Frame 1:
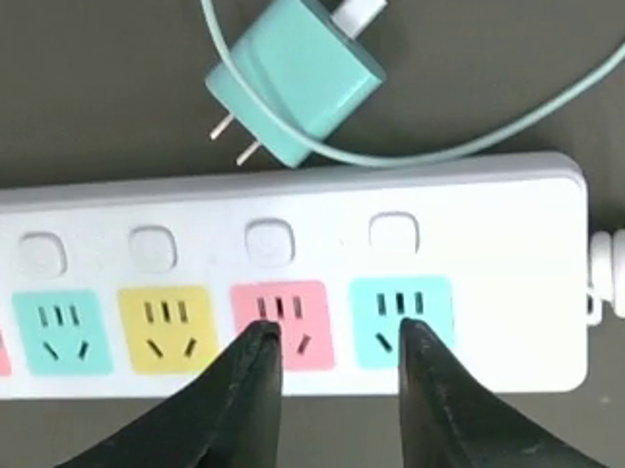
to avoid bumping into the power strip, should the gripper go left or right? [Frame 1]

right

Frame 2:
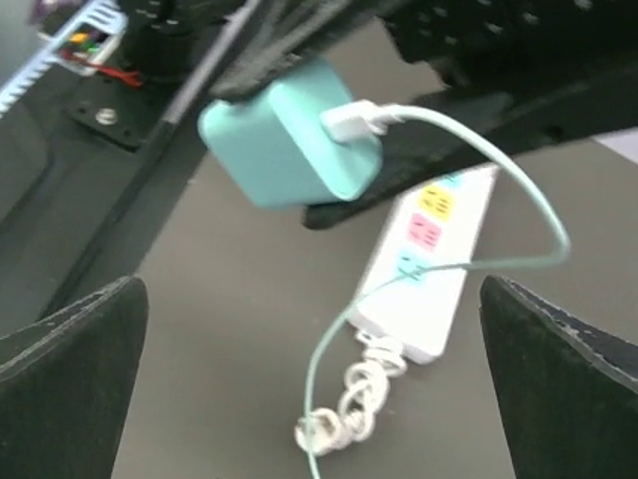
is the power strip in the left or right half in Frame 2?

right

